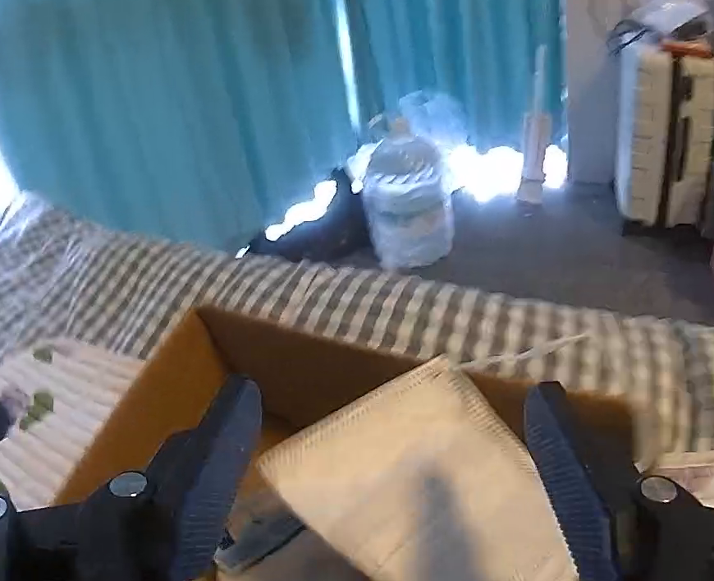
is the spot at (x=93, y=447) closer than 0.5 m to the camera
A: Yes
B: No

A

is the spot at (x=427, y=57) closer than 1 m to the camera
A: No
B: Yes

A

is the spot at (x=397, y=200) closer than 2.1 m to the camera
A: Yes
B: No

A

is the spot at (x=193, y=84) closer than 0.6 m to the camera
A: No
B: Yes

A

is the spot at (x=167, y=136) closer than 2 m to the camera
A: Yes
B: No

A

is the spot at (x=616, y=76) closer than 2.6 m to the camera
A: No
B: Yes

B

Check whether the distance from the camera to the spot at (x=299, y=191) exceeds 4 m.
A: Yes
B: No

B

